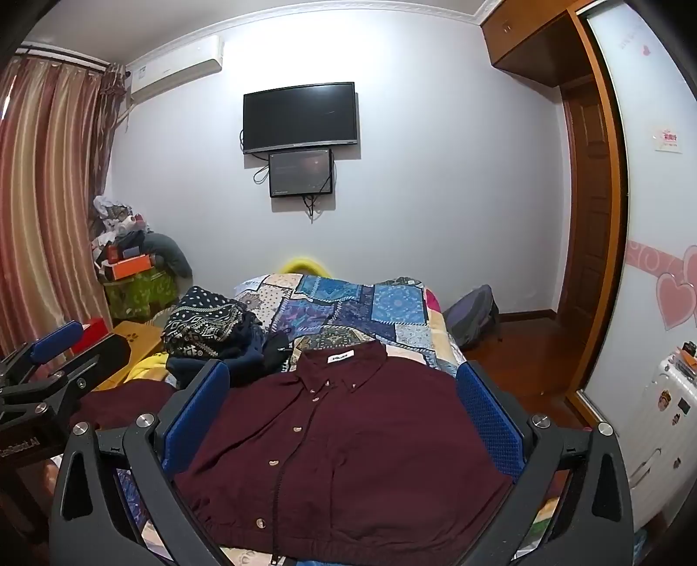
Which is the more distant of point x=421, y=418 and point x=465, y=233?
=> point x=465, y=233
At what distance from the camera does point x=377, y=172 appear?
=> 1.6 metres
What's the depth to point x=207, y=204?
=> 1.6 metres
Distance from camera to point x=499, y=447: does it exceed 0.03 metres? Yes or no?
=> yes
Looking at this photo, what's the depth of point x=321, y=174?
=> 1.5 metres
Tell me how far into the scene point x=345, y=187 sits, measured from the camera.
=> 1.6 metres
